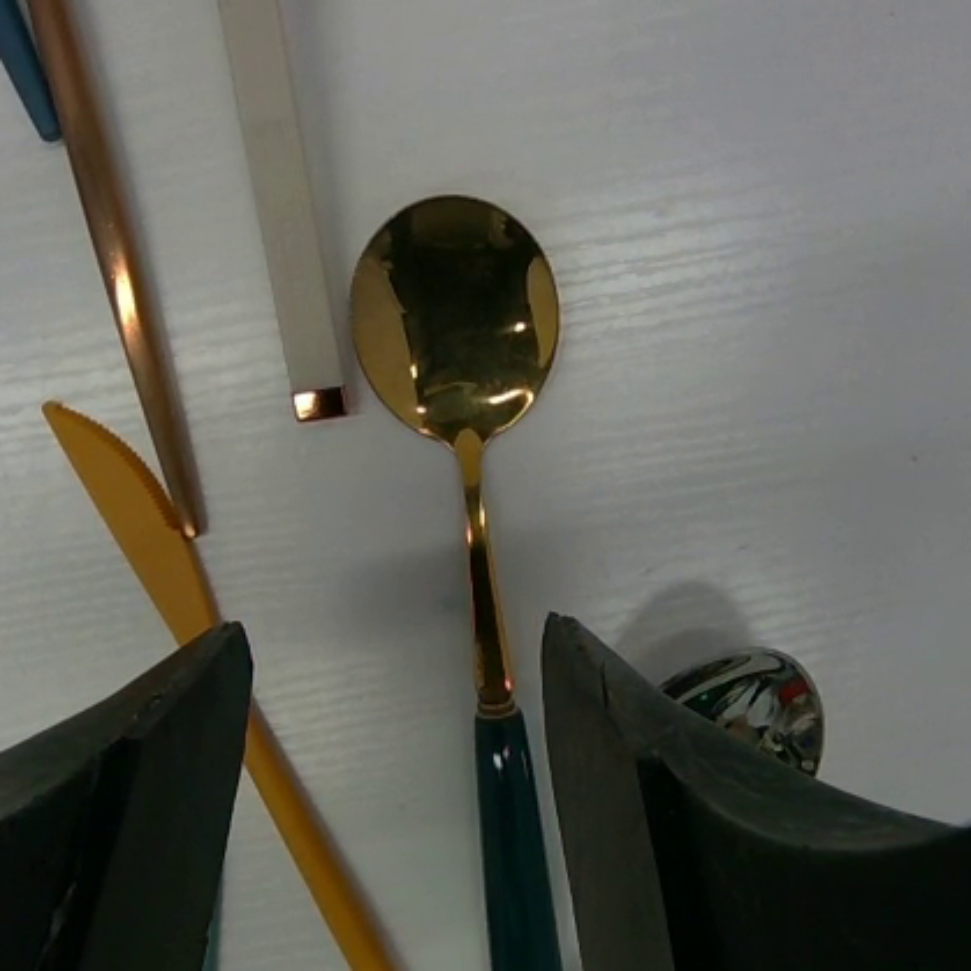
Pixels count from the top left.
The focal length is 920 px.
Operator: In terms of the image's left and right, which way does the orange knife at 126,492 go to reach the gold spoon at 455,314?
Robot: right
Operator: To put the gold spoon at 455,314 at the orange knife at 126,492, which way in the frame must it move? Answer with up or down.
Robot: down
